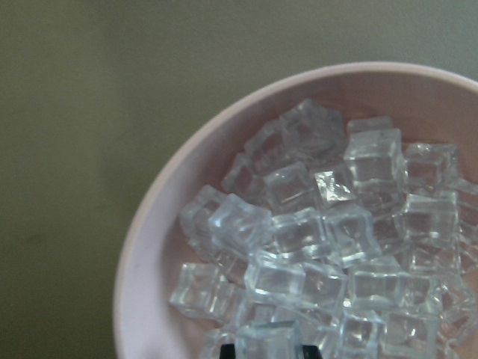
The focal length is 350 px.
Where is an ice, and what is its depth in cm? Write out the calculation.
Pixel: (271, 340)
Edge pixels: (236, 339), (301, 339)
Span in pixels = 301 - 236 = 65 px
True span ≈ 2.6 cm
Depth = focal length × true span / span in pixels = 350 × 2.6 / 65 = 14.0 cm
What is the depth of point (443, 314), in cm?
18.4
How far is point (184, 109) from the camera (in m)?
0.221
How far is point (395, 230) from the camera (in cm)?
17.4
